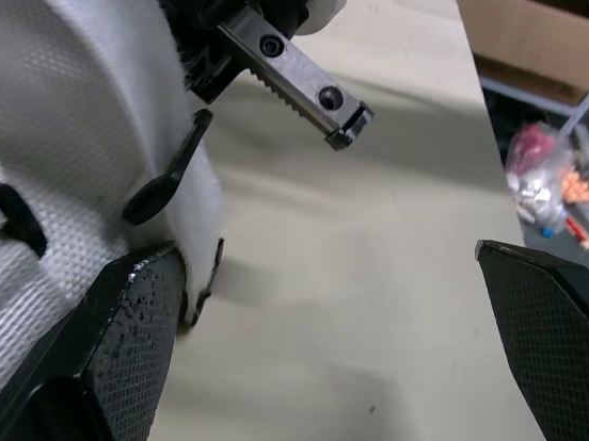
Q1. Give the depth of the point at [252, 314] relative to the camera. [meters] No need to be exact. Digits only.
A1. 0.13

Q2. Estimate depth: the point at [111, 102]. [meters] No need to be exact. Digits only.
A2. 0.07

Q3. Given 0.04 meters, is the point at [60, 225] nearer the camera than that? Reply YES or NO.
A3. NO

